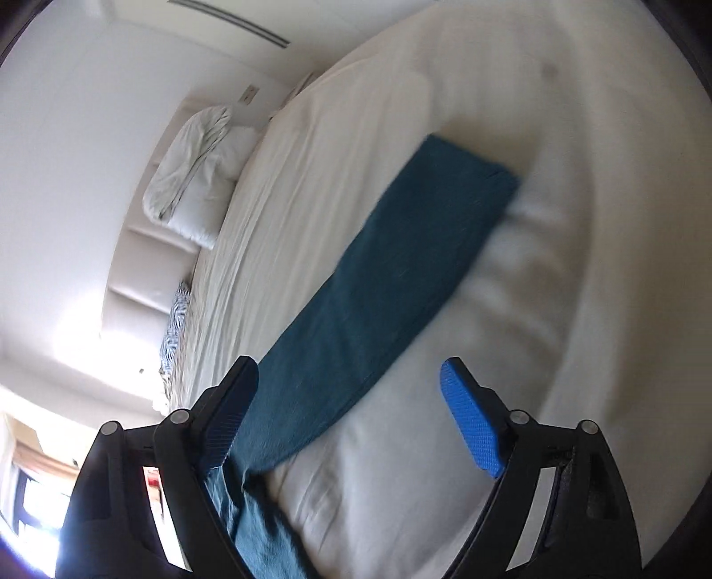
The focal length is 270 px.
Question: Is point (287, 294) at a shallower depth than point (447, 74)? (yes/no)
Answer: No

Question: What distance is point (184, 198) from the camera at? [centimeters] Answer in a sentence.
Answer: The distance from the camera to point (184, 198) is 93.8 cm.

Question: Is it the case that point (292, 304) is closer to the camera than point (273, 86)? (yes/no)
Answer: Yes

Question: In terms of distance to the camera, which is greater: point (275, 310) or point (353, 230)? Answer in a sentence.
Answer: In terms of distance to the camera, between point (275, 310) and point (353, 230) the larger belongs to point (275, 310).

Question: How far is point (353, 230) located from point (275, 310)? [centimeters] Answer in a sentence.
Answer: The real-world distance between point (353, 230) and point (275, 310) is approximately 16.4 cm.

